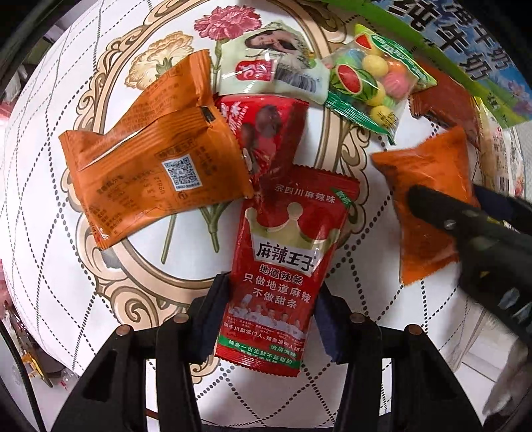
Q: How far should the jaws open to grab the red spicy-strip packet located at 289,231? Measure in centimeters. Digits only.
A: 4.3
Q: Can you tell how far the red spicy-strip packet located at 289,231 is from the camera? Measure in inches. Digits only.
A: 3.5
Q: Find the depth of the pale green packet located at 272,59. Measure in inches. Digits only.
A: 2.9
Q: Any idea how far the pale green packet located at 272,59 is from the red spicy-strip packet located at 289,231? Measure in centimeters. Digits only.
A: 8.4
